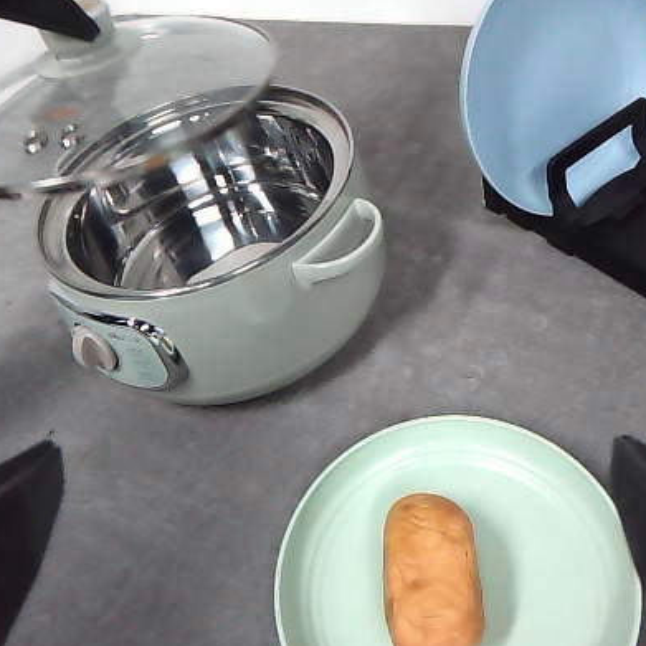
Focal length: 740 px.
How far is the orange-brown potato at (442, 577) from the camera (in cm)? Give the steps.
True span ≈ 4.9 cm
Endpoints: (383, 583), (477, 575)
Apparent span = √((477 − 383)² + (583 − 575)²) = 94 px
Depth = focal length × true span / apparent span = 740 × 4.9 / 94 = 38.6 cm
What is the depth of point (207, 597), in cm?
46.4
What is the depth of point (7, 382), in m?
0.632
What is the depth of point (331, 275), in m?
0.477
